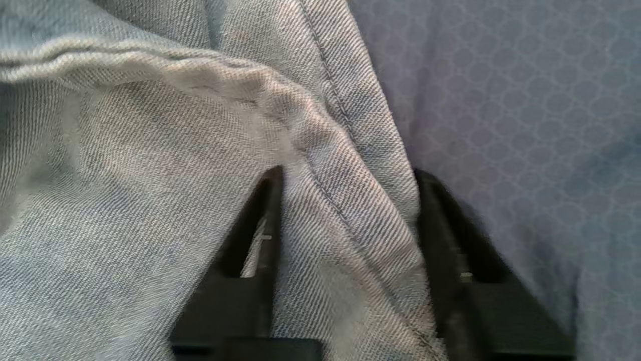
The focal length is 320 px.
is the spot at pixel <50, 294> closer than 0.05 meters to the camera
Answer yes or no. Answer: No
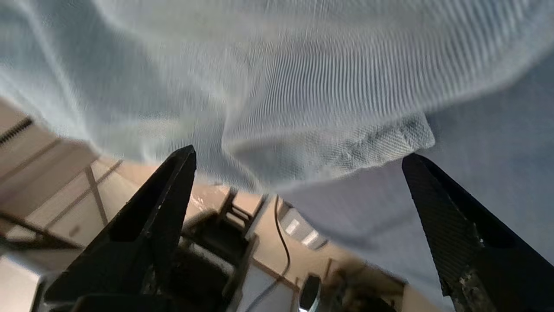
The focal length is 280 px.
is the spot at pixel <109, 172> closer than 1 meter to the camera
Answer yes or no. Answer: No
